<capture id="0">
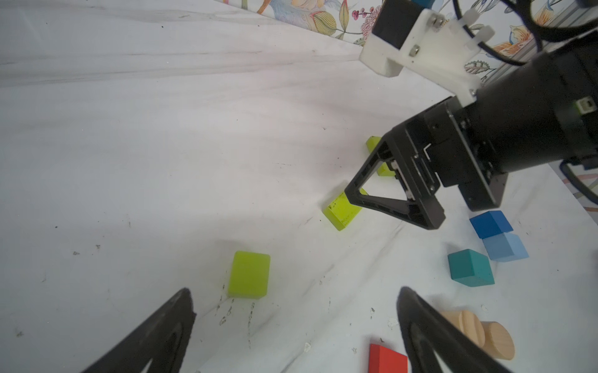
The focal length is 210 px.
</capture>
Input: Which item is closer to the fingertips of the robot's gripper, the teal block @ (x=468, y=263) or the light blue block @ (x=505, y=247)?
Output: the teal block
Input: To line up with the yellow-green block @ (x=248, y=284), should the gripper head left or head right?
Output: left
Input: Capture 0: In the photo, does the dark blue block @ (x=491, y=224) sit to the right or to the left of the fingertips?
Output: right
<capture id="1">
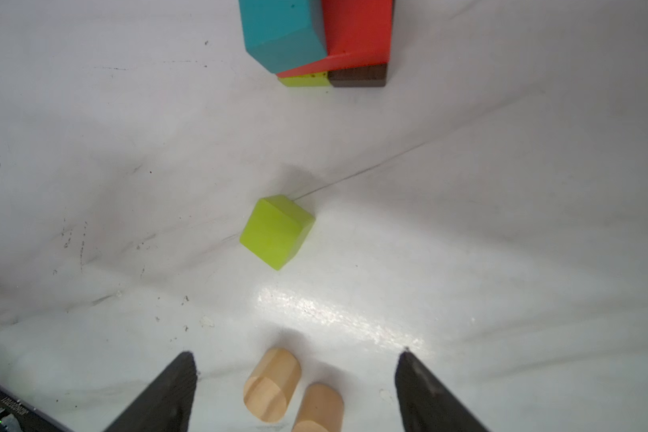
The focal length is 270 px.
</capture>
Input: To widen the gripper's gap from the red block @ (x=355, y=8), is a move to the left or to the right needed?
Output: left
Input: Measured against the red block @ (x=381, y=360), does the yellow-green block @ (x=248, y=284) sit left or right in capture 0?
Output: left
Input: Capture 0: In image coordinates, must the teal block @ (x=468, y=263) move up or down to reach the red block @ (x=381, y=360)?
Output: down
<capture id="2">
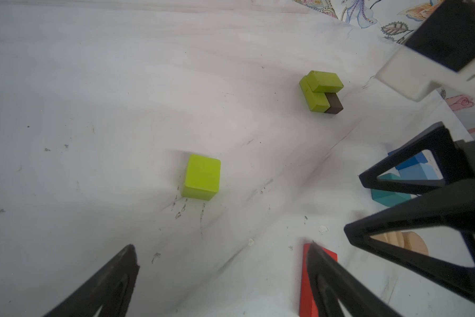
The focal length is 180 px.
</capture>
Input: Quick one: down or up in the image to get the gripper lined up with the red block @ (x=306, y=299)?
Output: down
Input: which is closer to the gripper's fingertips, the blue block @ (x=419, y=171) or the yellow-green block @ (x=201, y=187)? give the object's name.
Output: the yellow-green block
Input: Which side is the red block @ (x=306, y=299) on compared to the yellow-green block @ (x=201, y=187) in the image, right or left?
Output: right
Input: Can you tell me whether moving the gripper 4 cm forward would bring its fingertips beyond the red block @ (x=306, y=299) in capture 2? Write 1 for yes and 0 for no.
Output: 1
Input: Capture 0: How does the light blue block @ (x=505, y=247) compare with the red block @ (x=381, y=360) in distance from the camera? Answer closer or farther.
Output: farther
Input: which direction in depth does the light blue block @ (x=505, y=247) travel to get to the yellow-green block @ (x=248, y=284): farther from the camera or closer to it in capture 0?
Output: closer
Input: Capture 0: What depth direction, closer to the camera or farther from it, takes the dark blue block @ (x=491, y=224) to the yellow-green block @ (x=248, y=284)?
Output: closer
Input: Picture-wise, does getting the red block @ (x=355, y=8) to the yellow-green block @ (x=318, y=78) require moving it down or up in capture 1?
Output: down
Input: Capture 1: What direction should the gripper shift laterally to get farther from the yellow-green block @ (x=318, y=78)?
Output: left
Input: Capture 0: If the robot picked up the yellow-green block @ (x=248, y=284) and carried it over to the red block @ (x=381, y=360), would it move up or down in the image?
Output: down
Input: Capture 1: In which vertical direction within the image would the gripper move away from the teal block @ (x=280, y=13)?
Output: down
